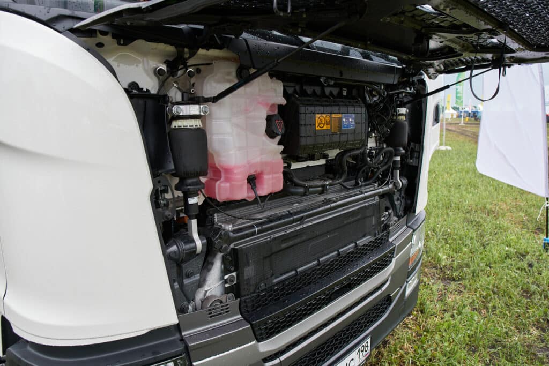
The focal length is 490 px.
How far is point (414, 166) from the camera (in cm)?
301.0
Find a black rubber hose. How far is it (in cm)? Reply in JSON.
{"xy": [325, 183], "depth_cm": 244.8}
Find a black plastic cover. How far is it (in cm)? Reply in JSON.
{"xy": [322, 125], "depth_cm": 225.6}
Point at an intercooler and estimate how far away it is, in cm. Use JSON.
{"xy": [306, 259], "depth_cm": 223.9}
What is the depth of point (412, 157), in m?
3.024
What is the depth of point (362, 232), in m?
2.548
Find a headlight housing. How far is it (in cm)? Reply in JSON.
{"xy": [416, 246], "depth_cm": 290.9}
